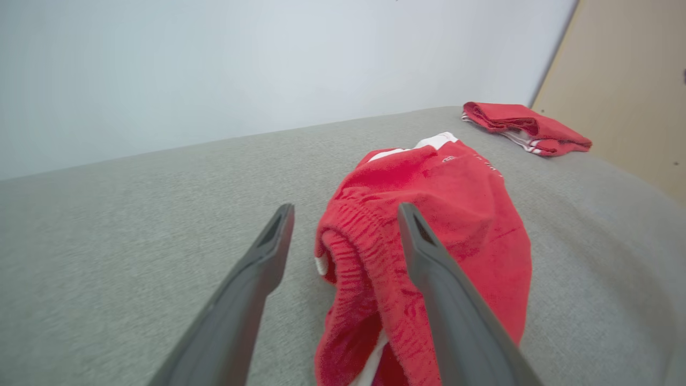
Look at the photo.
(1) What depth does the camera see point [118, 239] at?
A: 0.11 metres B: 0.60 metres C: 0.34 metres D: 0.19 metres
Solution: D
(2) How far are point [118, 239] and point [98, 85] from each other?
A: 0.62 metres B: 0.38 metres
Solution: B
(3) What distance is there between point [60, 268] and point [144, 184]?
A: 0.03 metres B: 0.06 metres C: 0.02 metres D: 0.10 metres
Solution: D
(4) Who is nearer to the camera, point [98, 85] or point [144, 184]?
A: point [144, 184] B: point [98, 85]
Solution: A
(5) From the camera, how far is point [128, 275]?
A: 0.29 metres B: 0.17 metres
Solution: B
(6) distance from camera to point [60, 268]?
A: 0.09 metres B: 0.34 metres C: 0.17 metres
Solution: C
